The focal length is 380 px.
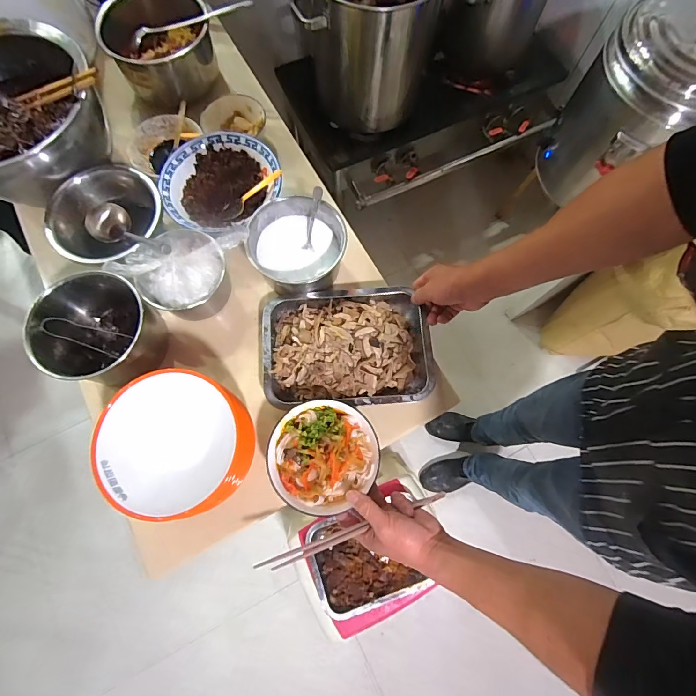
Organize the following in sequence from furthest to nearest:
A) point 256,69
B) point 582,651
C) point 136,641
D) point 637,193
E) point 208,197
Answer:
point 256,69
point 136,641
point 208,197
point 637,193
point 582,651

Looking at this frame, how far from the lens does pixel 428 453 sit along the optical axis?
1239 mm

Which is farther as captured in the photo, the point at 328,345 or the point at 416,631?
the point at 416,631

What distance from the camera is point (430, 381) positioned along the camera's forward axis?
0.56 meters

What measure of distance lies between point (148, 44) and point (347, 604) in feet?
3.78

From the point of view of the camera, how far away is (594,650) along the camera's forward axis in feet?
0.98

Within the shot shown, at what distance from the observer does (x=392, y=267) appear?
1434mm

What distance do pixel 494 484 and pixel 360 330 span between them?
721 mm

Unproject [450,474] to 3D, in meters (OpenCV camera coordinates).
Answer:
(0.328, 0.403, 1.199)

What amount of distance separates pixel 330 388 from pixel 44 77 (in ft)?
2.33

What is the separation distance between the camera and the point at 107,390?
589 millimetres

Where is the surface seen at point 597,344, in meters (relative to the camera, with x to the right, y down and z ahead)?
(0.816, -0.010, 1.227)

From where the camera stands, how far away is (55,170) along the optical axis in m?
0.61

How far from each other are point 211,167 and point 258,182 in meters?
0.08

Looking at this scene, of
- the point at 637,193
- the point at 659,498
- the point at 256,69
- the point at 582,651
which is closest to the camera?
the point at 582,651

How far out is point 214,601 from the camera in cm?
114.7

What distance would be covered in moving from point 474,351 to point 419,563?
42.35 inches

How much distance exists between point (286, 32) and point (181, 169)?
83.4 cm

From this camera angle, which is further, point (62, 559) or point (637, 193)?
point (62, 559)

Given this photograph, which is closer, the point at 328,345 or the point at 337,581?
the point at 328,345

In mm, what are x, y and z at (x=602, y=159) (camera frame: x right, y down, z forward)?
(634, -471, 936)

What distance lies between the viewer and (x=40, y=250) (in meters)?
0.69

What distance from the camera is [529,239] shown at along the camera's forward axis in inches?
16.65
